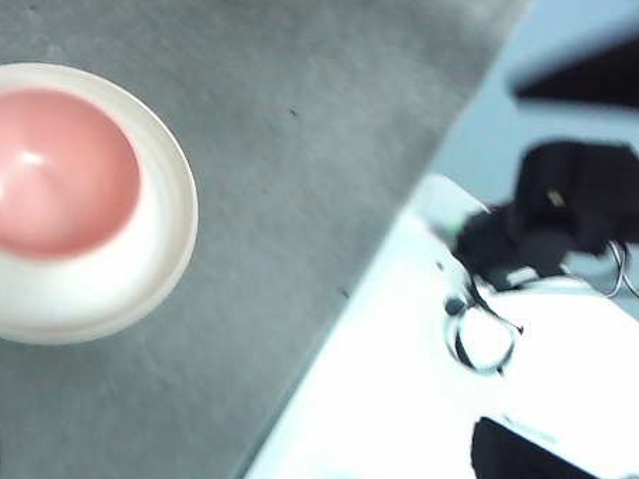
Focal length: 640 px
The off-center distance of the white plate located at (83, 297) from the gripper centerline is 10.9 cm to the left.
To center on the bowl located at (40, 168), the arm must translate left.
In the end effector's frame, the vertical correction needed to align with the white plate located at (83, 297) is 9.4 cm down.
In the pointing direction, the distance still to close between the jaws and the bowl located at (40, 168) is 35.3 cm.
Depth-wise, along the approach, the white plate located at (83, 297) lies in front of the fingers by 31.2 cm.
